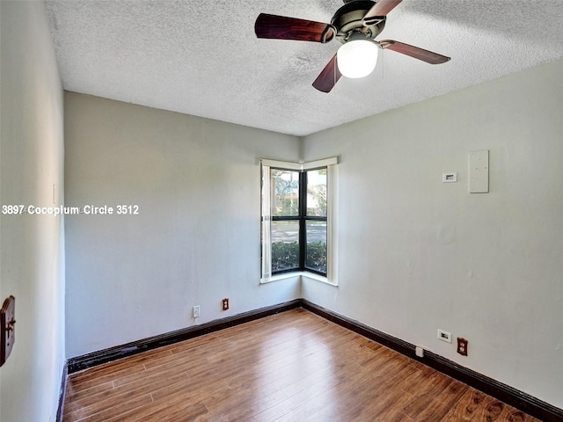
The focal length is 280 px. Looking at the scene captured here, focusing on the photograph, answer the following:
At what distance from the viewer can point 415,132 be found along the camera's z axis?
2.58 m

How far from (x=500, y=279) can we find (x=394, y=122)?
1620 millimetres

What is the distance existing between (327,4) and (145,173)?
6.94 feet

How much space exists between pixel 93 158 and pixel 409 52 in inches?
98.6

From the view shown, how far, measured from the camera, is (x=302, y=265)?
3977 mm

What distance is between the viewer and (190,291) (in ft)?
9.67

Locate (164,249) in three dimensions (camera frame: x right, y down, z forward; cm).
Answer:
(-117, 38, 278)

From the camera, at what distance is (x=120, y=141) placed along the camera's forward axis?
254cm

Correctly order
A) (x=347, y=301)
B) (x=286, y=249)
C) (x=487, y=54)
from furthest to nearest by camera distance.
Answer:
(x=286, y=249) → (x=347, y=301) → (x=487, y=54)

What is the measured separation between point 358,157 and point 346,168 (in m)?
0.20

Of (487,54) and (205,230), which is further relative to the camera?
(205,230)

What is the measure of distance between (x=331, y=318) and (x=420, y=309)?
1.13m

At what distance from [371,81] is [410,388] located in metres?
2.40

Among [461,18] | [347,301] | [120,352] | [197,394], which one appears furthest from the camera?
[347,301]

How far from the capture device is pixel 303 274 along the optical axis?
385cm

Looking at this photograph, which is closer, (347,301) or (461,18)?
(461,18)

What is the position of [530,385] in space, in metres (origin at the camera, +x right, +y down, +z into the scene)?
(1.72, 1.21, 1.93)

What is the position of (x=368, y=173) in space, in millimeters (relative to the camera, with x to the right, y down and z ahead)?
(935, -403, 3004)

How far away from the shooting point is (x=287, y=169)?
3.73m

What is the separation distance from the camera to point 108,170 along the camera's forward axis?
2.48m

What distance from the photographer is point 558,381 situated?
1.83m

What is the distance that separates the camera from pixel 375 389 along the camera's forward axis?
7.04 feet

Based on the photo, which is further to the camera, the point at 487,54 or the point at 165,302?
the point at 165,302
